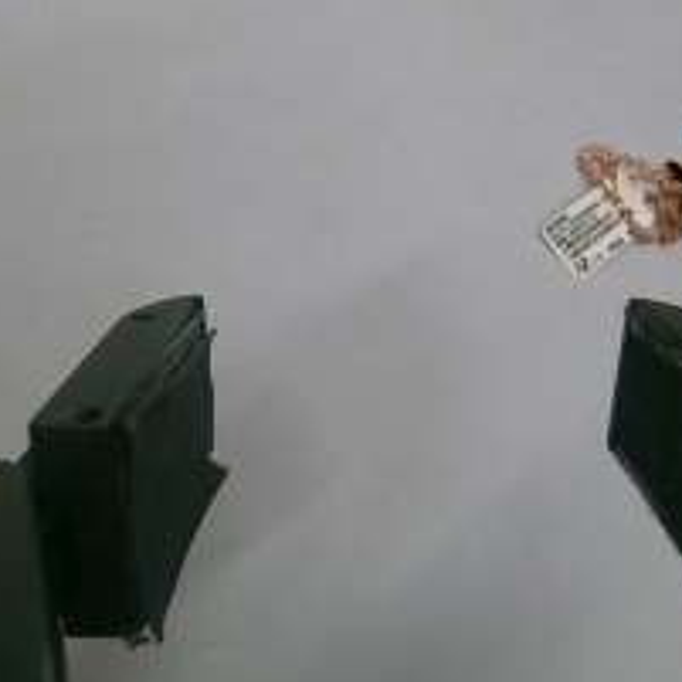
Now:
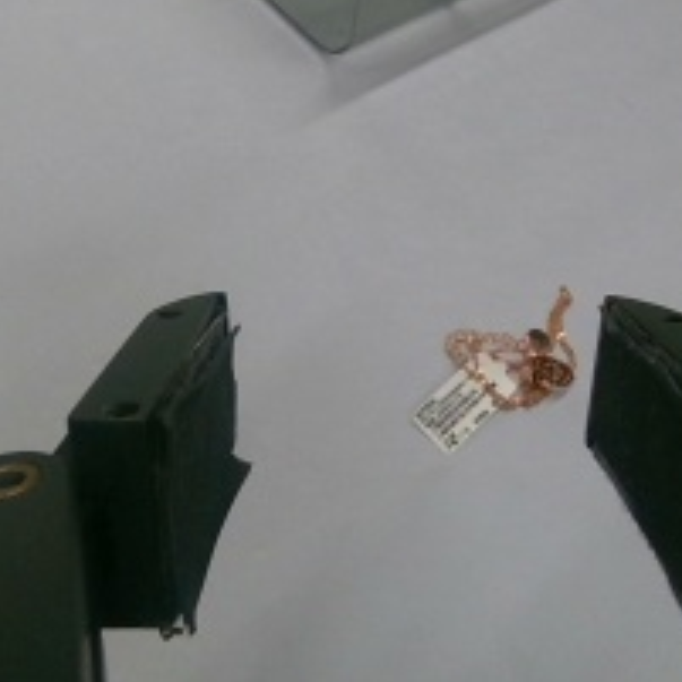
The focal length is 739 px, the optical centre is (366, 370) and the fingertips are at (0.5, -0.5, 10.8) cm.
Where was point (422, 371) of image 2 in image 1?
[550, 186]
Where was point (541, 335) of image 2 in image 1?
[679, 169]
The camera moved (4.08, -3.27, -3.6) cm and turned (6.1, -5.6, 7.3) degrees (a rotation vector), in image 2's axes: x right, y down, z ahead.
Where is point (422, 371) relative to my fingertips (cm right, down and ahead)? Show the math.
Match in image 1: (550, 186)
Lens distortion: small
With the camera's turn undone = (550, 186) rotated by (-6.1, 5.6, -7.3) degrees = (603, 237)
Parallax in x = 603 - 422 = 181 px
Pixels from centre = 603 - 366 = 237 px
Depth = (focal length * move right - pixels from centre * move ahead) / parallax = (739 * 4.08 - 237 * (-3.6)) / 181 = (3015.12 - (-853.2)) / 181 = 3868.32 / 181 = 21.4 cm
Right of the camera = (x - centre x) * depth / focal length = (422 - 366) * 21.4 / 739 = 1.6 cm
Down from the camera = (y - centre y) * depth / focal length = (371 - 370) * 21.4 / 739 = 0.0 cm
Offset = (right, down, depth) - fingertips = (1.6, 0.0, 21.4) - (0.5, -0.5, 10.8) = (1.1, 0.5, 10.6) cm
Between the fingers? no
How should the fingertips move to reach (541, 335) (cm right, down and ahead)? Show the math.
Match in image 1: (679, 169)
Lens distortion: small
With the camera's turn undone = (679, 169) rotated by (-6.1, 5.6, -7.3) degrees = (734, 201)
Parallax in x = 734 - 541 = 193 px
Pixels from centre = 734 - 366 = 368 px
Depth = (focal length * move right - pixels from centre * move ahead) / parallax = (739 * 4.08 - 368 * (-3.6)) / 193 = (3015.12 - (-1324.8)) / 193 = 4339.92 / 193 = 22.5 cm
Right of the camera = (x - centre x) * depth / focal length = (541 - 366) * 22.5 / 739 = 5.3 cm
Down from the camera = (y - centre y) * depth / focal length = (335 - 370) * 22.5 / 739 = -1.1 cm
Offset = (right, down, depth) - fingertips = (5.3, -1.1, 22.5) - (0.5, -0.5, 10.8) = (4.8, -0.6, 11.7) cm
Between the fingers? no
